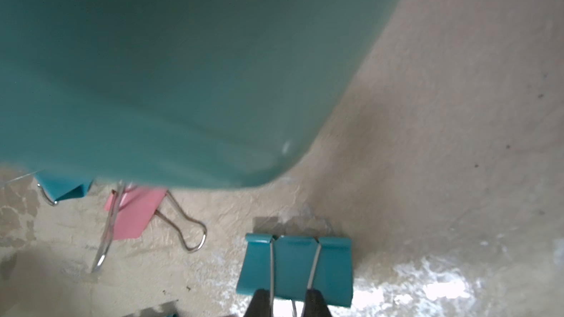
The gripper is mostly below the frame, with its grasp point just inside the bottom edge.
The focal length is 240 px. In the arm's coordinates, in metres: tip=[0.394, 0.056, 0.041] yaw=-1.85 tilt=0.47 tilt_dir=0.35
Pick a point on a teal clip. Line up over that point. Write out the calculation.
Teal clip: pixel (296, 268)
Spot straight below the gripper: (293, 295)
Gap right in the picture ≈ 0.000 m
Gap up in the picture ≈ 0.007 m
Picture right, in the arm's axes = (cos(yaw), sin(yaw)) = (cos(-1.85), sin(-1.85)) = (-0.276, -0.961)
Picture up, in the arm's axes = (-sin(yaw), cos(yaw)) = (0.961, -0.276)
Move = gap right · picture right + gap up · picture up = 0.000 · (-0.276, -0.961) + 0.007 · (0.961, -0.276) = (0.007, -0.002) m
Target = tip + move = (0.394, 0.056) + (0.007, -0.002) = (0.401, 0.054) m
Distance to move = √(0.007² + (-0.002)²) = 0.007 m
Lined up before the move (within 0.02 m)? 0.007 < 0.02, so yes
